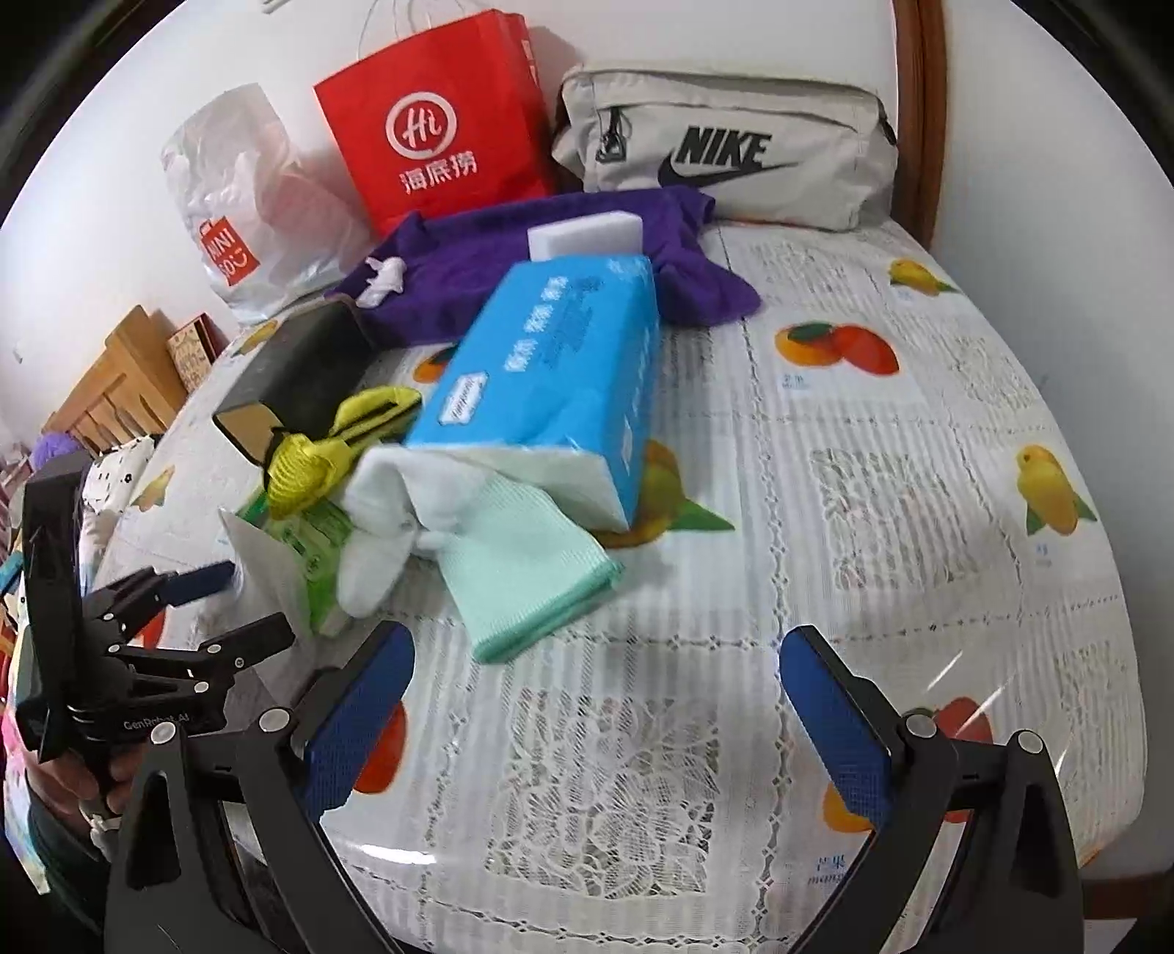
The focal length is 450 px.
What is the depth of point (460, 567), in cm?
18.6
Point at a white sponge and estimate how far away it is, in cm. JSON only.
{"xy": [584, 232], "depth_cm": 26.5}
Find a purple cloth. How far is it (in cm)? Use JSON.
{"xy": [470, 272], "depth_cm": 37.6}
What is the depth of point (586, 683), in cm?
16.0
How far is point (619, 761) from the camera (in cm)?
14.0
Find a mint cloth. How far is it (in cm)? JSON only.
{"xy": [529, 580], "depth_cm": 17.3}
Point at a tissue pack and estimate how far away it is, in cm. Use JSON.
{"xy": [551, 375], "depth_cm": 17.5}
